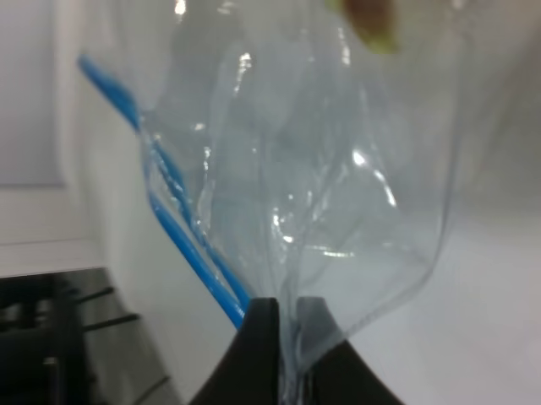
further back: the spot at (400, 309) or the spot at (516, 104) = The spot at (400, 309)
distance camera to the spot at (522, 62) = 0.13 m
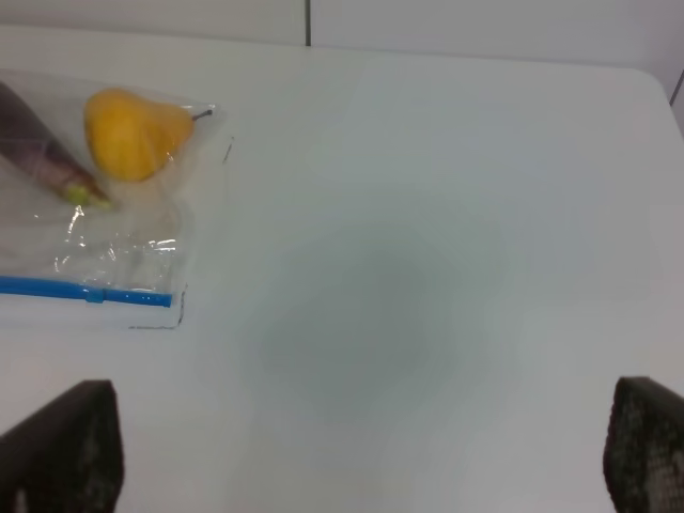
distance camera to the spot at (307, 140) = 0.59 m
